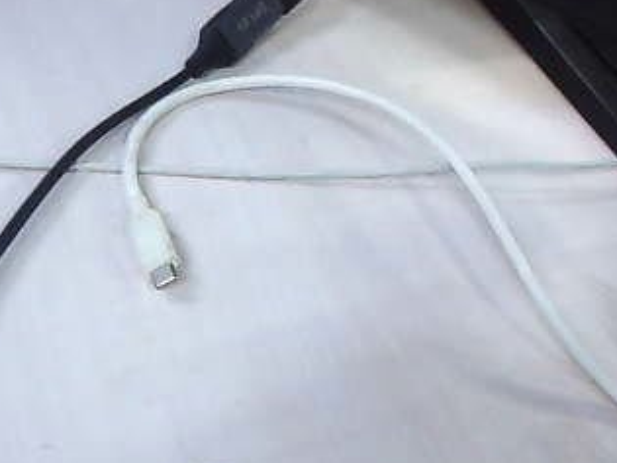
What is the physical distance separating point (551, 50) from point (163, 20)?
7.32 inches

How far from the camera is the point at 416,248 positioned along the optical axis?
0.34m

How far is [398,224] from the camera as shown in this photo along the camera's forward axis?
343mm

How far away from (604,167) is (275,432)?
212 mm

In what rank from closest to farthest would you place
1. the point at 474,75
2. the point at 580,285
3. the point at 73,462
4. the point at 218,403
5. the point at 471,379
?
the point at 73,462
the point at 218,403
the point at 471,379
the point at 580,285
the point at 474,75

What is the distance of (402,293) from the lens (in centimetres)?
31.9

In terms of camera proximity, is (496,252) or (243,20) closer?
(496,252)

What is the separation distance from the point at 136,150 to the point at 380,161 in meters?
0.10

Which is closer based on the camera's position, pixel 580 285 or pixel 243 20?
pixel 580 285

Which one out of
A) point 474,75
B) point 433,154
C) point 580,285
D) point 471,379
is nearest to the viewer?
point 471,379

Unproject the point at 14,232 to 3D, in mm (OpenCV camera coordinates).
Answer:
(-95, 0, 290)

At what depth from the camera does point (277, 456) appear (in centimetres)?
26.5

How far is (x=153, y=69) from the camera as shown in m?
0.37

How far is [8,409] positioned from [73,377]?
0.067 ft

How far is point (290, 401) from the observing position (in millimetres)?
279

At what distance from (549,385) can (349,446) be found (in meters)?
0.08

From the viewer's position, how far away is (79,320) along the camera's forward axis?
0.919 feet

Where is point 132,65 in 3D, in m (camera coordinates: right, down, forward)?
(-0.072, -0.068, 0.369)

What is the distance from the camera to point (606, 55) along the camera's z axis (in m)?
0.45

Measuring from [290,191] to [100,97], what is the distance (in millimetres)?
84

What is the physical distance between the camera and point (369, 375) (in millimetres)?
292

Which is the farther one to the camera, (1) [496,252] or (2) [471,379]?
(1) [496,252]

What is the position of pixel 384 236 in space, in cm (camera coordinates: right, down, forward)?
(2.9, 0.2, 33.7)
